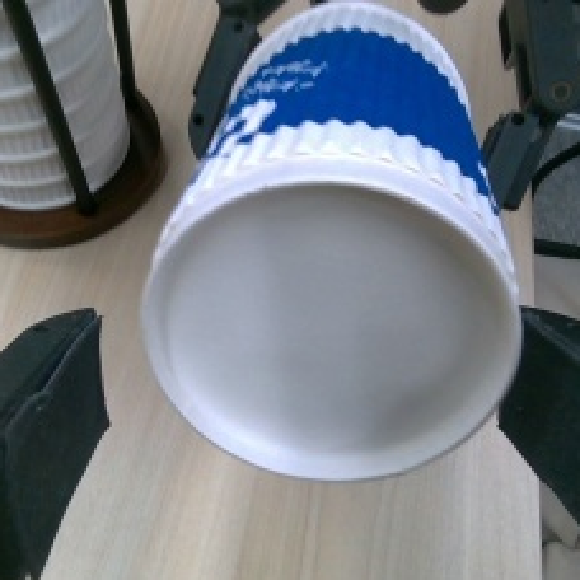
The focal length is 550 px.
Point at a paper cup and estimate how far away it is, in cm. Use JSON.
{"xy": [329, 309], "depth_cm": 8.6}
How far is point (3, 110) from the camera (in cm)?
18.9
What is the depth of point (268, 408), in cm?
9.7
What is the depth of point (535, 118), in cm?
14.0
